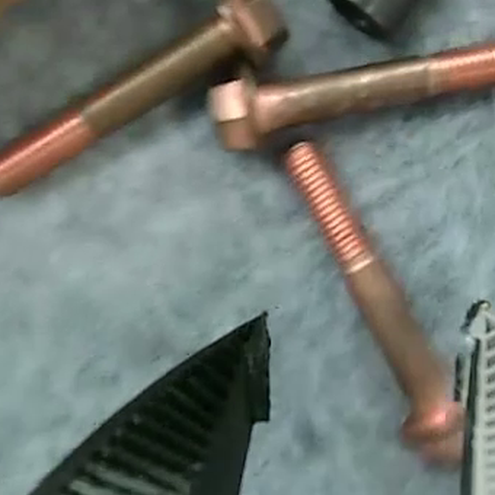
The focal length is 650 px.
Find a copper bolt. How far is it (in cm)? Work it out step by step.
Location: (249, 26)
Edges: (11, 193), (272, 2)
Apparent span = sqrt((272 - 11)^2 + (193 - 2)^2) = 323 px
True span ≈ 7.2 cm
Depth = focal length * true span / apparent span = 650 * 7.2 / 323 = 14.5 cm
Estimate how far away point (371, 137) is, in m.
0.148
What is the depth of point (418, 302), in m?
0.149
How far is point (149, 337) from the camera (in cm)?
15.3
